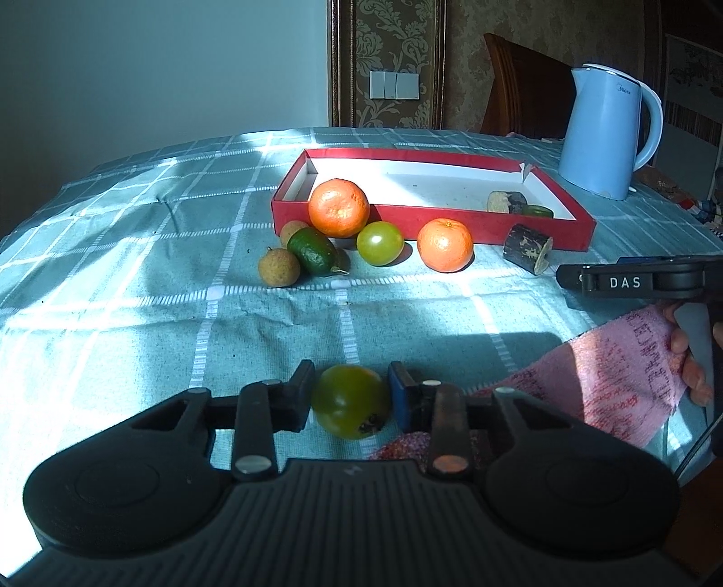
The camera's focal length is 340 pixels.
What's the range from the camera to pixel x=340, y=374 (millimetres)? 135 millimetres.
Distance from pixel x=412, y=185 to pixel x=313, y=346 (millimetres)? 276 millimetres.
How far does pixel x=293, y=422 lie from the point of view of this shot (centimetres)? 9.9 centimetres.
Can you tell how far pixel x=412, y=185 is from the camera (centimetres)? 39.5 centimetres.
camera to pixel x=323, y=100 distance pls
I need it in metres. 0.899 metres.
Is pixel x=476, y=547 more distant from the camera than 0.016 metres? Yes.
